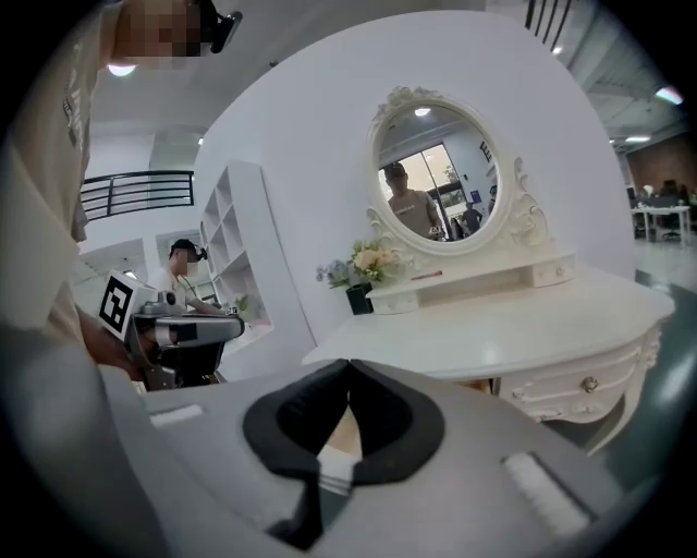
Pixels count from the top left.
Query: is the surface at [422, 133] further away than 100 cm from cam
Answer in JSON.
Result: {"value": false}
Query: Camera distance of the surface at [359, 263]? I need it in centimetres. Round it. Answer in JSON.
Result: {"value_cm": 63}
Query: What's the camera's distance to the surface at [282, 293]? I need it in centimetres. Round it. Answer in JSON.
Result: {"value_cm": 104}
Query: Report the depth value at the surface at [237, 304]. I need it in centimetres. Round it. Answer in JSON.
Result: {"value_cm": 131}
Query: Say whether the surface at [464, 152] sits closer to the lens than the surface at [270, 213] does. Answer in JSON.
Result: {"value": true}
Query: Estimate the camera's range to the surface at [233, 271]. I need it in centimetres. Round it. Answer in JSON.
Result: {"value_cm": 133}
Query: Estimate the true distance between the surface at [464, 152] and the surface at [237, 304]. I need it in centimetres. Round it. Answer in JSON.
Result: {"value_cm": 183}
